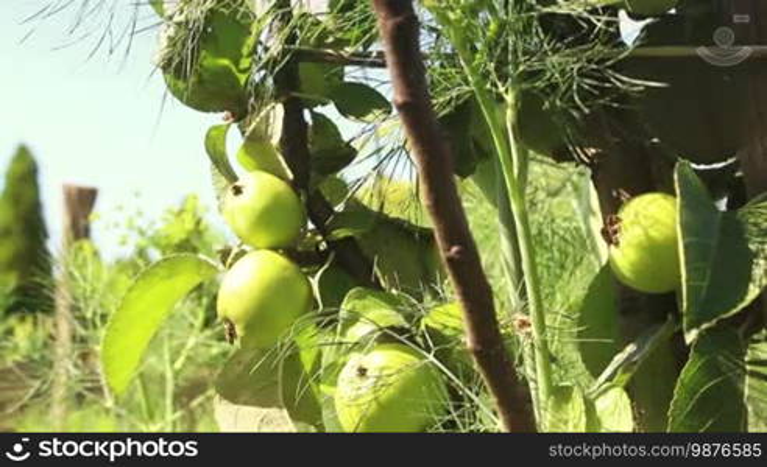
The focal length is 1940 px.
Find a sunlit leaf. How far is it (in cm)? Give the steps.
Position in the image: (147, 313)
Edge pixels: (105, 377), (190, 254)
Span in the image = √((190 - 105)² + (377 - 254)²) = 150 px
Actual span ≈ 8.9 cm
Depth = focal length × actual span / span in the image = 1940 × 8.9 / 150 = 115.1 cm
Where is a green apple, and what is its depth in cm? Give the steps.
Position in the image: (388, 391)
Edge pixels: (335, 393), (446, 389)
Span in the image = √((446 - 335)² + (393 - 389)²) = 111 px
Actual span ≈ 5.6 cm
Depth = focal length × actual span / span in the image = 1940 × 5.6 / 111 = 97.9 cm
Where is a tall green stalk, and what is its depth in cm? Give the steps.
Position in the image: (516, 201)
Edge pixels: (445, 14), (541, 422)
Span in the image = √((541 - 445)² + (422 - 14)²) = 419 px
Actual span ≈ 20.6 cm
Depth = focal length × actual span / span in the image = 1940 × 20.6 / 419 = 95.4 cm
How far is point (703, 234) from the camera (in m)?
0.961
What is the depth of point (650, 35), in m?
1.107
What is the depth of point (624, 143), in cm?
110.3
